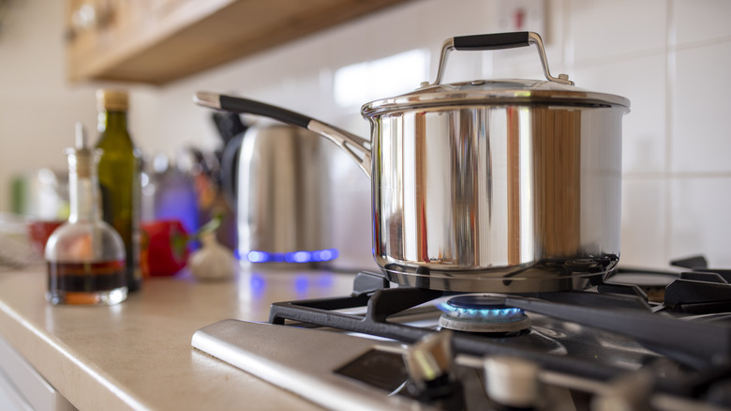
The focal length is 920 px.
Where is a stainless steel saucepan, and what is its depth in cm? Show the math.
Position in the image: (487, 178)
Opposite edges: (195, 99), (619, 205)
Size in the image = √((619 − 195)² + (205 − 99)²) = 437 px
Physical size ≈ 33.9 cm
Depth = focal length × physical size / size in the image = 920 × 33.9 / 437 = 71.4 cm
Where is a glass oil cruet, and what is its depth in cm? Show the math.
Position in the image: (84, 241)
Opposite edges: (79, 123), (88, 303)
Size in the image = √((88 − 79)² + (303 − 123)²) = 180 px
Physical size ≈ 19.5 cm
Depth = focal length × physical size / size in the image = 920 × 19.5 / 180 = 99.7 cm
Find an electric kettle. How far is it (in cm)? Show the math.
Position in the image: (278, 194)
Opposite edges: (265, 123), (291, 264)
Size in the image = √((291 − 265)² + (264 − 123)²) = 143 px
Physical size ≈ 20.2 cm
Depth = focal length × physical size / size in the image = 920 × 20.2 / 143 = 130.0 cm
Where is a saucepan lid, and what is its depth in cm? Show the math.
Position in the image: (494, 86)
Opposite edges: (363, 107), (627, 99)
Size in the image = √((627 − 363)² + (107 − 99)²) = 264 px
Physical size ≈ 20.6 cm
Depth = focal length × physical size / size in the image = 920 × 20.6 / 264 = 71.8 cm
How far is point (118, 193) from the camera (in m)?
1.118
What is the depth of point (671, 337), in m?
0.624
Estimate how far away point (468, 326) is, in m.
0.732
